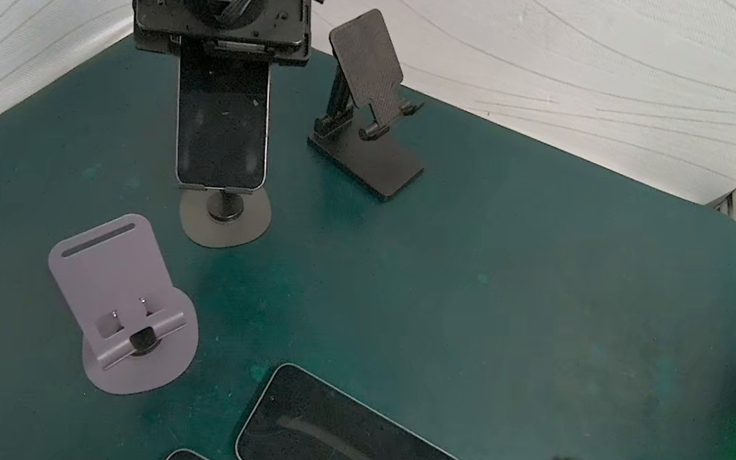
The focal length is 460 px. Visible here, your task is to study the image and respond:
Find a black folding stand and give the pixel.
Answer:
(369,115)

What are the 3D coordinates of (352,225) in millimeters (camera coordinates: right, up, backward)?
(-17, 4, -440)

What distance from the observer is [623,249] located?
474 millimetres

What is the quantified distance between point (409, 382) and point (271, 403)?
105mm

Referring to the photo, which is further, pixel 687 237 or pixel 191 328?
pixel 687 237

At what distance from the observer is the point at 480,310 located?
40.7 centimetres

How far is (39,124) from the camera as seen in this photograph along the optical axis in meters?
0.452

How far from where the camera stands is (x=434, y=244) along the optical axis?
442 mm

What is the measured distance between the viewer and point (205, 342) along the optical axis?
0.349 m

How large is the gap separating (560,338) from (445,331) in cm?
9.7

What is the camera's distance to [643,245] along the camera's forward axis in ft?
1.580

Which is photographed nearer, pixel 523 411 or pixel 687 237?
pixel 523 411

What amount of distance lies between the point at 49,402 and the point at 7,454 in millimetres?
35

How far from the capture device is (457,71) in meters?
0.616

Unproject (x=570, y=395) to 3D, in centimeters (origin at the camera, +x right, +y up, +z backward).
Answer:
(15.3, -11.8, -37.5)

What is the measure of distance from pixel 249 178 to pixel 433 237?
0.181 metres

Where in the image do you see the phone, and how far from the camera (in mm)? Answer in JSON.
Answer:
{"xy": [224, 115], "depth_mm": 357}

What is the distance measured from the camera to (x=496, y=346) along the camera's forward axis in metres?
0.389

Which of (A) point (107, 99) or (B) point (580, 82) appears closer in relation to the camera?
(A) point (107, 99)
